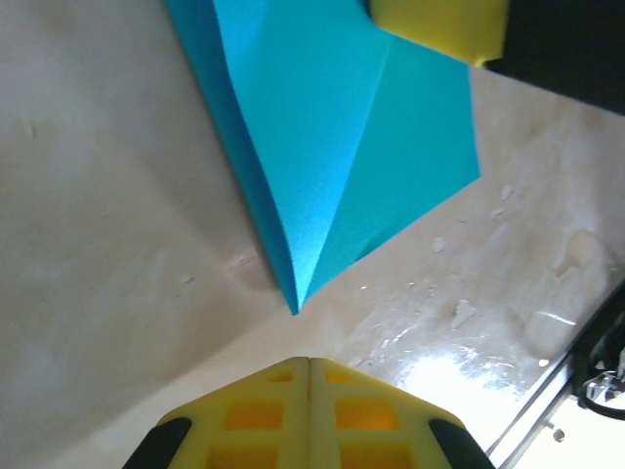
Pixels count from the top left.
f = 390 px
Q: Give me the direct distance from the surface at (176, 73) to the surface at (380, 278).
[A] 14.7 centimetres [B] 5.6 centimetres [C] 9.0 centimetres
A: C
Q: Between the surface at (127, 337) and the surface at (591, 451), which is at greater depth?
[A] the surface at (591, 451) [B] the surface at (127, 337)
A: A
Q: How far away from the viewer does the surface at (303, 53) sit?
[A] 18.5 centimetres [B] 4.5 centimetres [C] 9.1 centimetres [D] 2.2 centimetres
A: C
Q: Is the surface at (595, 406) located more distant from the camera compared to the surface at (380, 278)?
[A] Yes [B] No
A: A
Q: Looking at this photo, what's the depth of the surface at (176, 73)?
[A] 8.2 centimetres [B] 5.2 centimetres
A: A
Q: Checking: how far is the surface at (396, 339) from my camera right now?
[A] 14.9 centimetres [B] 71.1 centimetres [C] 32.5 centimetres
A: A
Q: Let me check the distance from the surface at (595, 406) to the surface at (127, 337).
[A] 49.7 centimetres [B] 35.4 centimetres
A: B
